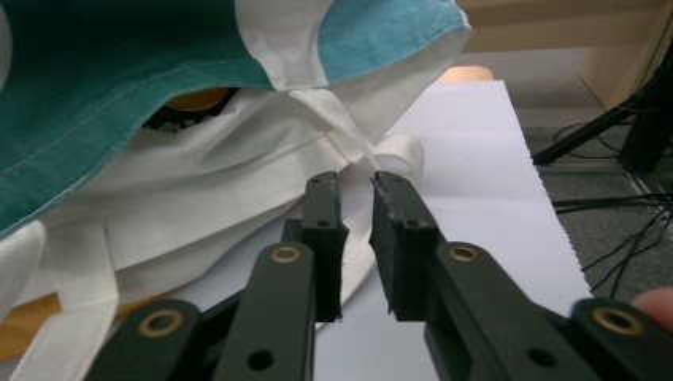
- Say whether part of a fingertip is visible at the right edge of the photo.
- Yes, it looks like one.
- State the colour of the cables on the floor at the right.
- Black
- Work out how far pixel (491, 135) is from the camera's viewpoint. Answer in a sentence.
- Seen from the camera, pixel (491, 135) lies at a depth of 11.9 in.
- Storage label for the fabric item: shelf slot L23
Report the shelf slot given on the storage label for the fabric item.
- L23
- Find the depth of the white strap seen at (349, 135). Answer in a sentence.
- The camera depth at the white strap seen at (349, 135) is 7.6 in.
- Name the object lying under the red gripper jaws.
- The gripper jaws are black, not red; white paper lies under them.
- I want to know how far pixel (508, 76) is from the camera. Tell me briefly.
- The distance from the camera to pixel (508, 76) is 78.2 in.
